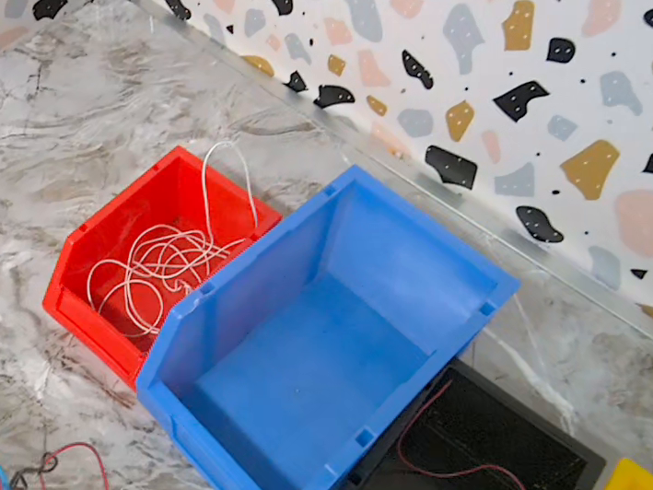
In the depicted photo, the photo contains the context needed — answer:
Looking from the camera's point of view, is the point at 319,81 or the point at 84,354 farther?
the point at 319,81

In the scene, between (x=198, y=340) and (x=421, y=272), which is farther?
(x=421, y=272)

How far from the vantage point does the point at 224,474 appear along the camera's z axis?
16.75 inches

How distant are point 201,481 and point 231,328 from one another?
11.8cm

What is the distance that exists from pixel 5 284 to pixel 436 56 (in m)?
0.463

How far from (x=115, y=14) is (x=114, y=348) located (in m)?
0.494

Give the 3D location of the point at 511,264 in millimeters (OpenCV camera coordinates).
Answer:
(163, 22, 666)

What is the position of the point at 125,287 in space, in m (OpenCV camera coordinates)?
(-0.184, 0.035, 0.540)

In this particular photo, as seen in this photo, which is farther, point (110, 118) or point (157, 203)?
point (110, 118)

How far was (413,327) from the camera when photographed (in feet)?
1.886

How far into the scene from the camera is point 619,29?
1.916ft

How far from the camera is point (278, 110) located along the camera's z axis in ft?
2.428

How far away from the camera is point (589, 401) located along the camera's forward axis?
59.0 cm

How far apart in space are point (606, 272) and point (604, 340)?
82 millimetres

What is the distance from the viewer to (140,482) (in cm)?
45.1

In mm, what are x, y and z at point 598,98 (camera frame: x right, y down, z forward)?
(209, -108, 617)

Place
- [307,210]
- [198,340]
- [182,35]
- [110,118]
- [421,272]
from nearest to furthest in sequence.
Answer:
[198,340] < [307,210] < [421,272] < [110,118] < [182,35]

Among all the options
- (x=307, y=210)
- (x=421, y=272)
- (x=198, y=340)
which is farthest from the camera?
(x=421, y=272)

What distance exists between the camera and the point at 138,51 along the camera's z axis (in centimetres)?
76.2

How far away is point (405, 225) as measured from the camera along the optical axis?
0.525 m

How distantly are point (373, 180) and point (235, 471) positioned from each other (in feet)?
0.799

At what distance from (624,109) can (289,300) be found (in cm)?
30.4

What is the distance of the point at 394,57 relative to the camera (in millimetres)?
702
